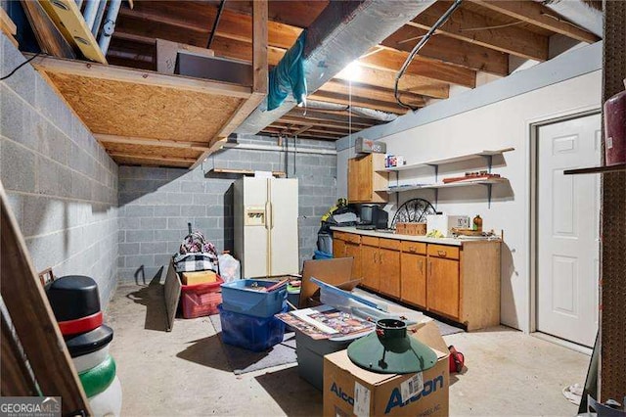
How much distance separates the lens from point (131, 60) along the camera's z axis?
3178 millimetres

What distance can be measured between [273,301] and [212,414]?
3.16 feet

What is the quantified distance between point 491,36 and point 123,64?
3.39m

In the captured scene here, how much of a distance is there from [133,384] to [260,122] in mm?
3063

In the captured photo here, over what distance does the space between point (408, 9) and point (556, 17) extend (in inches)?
58.6

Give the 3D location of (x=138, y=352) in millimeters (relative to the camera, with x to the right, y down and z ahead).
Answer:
(-1469, 1213, 2787)

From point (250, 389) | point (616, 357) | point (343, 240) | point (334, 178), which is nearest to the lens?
point (616, 357)

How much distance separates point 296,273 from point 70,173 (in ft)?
12.6

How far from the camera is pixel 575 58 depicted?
9.33 ft

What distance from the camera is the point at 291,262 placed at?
5.62 metres

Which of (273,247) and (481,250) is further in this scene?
(273,247)

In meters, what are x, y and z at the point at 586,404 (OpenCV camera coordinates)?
(1.27, 0.91, 1.54)

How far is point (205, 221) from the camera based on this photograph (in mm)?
5715

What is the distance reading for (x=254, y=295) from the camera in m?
2.74

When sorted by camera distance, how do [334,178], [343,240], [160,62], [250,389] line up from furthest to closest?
[334,178] > [343,240] > [250,389] > [160,62]

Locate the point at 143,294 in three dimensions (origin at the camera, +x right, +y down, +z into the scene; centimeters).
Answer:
(-239, 120, 466)

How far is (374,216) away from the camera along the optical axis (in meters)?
5.21

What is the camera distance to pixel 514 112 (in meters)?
3.39

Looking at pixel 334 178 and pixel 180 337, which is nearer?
pixel 180 337

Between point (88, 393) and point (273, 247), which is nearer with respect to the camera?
point (88, 393)

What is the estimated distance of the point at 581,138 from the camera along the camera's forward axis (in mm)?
2879

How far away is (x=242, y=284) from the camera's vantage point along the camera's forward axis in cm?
323

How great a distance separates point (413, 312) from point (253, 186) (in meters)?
3.57
